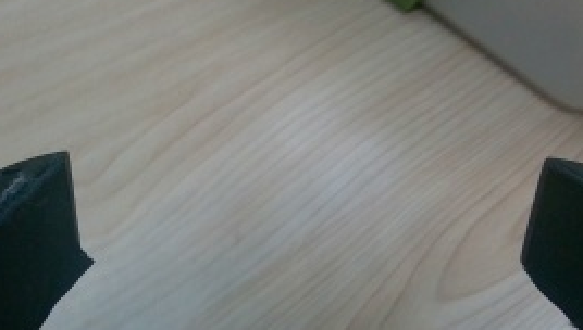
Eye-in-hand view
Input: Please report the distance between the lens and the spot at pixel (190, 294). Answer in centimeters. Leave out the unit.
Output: 16.9
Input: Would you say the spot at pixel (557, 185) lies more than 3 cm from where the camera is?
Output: Yes
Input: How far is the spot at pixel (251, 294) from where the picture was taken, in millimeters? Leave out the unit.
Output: 170
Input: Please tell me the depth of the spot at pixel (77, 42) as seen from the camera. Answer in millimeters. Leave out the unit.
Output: 235
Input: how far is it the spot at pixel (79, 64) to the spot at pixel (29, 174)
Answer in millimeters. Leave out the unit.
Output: 176
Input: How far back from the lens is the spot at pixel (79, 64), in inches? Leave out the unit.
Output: 8.9
